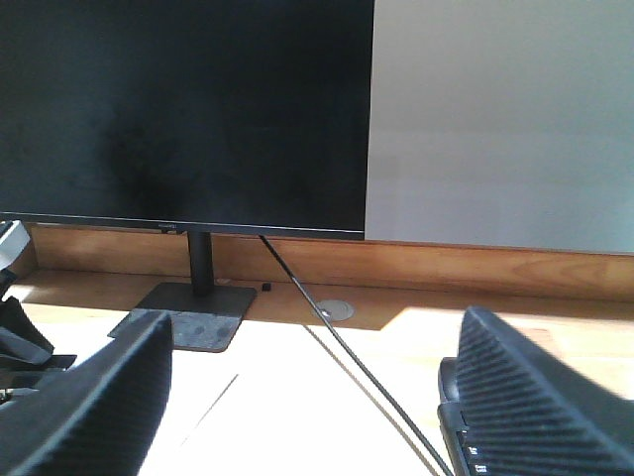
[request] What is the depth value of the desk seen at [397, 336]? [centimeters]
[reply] 70.2 centimeters.
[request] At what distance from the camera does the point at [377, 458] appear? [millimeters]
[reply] 498 millimeters.
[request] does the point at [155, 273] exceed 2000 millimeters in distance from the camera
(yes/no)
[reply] No.
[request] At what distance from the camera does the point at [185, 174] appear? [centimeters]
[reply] 64.1 centimeters.
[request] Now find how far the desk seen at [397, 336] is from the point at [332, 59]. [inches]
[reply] 15.3 inches.
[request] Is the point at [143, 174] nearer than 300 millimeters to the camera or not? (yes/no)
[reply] No.
